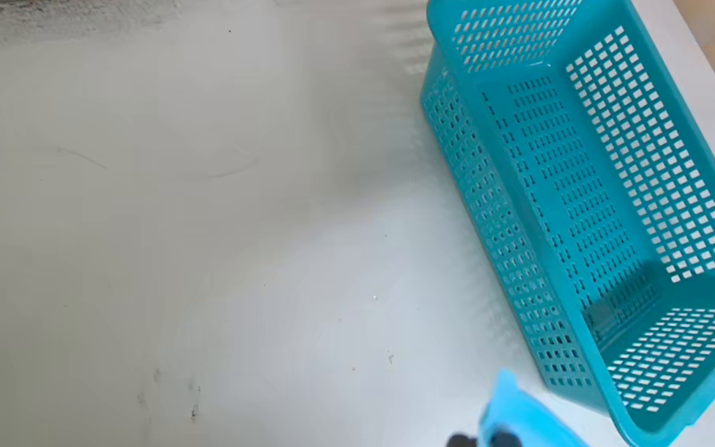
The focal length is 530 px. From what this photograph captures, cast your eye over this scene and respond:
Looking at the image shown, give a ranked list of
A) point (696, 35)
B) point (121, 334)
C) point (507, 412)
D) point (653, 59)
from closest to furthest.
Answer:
1. point (507, 412)
2. point (121, 334)
3. point (653, 59)
4. point (696, 35)

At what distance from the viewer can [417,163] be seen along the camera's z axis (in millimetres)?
461

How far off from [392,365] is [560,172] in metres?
0.26

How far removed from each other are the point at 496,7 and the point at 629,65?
0.17 meters

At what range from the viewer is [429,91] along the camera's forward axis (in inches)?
17.55

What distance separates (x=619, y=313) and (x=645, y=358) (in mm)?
56

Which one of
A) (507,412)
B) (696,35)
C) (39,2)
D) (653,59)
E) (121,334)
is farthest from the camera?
(696,35)

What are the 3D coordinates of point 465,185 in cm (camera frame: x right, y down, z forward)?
(9.5, -3.0, 44.4)

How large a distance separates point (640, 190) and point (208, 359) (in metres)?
0.43

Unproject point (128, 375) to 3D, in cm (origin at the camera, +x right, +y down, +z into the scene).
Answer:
(-12.4, 7.9, 35.4)

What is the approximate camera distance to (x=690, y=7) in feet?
2.45

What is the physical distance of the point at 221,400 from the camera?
0.36 m

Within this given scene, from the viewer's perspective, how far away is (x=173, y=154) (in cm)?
39.8

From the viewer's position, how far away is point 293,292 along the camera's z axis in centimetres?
39.6

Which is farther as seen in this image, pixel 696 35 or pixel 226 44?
pixel 696 35

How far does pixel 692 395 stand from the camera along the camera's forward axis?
35.9 centimetres

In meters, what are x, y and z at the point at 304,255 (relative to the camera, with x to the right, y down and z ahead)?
(-0.033, 0.020, 0.405)

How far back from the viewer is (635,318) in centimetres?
49.1

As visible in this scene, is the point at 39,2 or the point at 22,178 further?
the point at 39,2

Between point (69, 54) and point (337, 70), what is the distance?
18.3cm

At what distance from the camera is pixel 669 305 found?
1.629 feet

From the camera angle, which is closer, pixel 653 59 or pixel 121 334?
pixel 121 334

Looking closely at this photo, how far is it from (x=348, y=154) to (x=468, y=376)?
7.52 inches
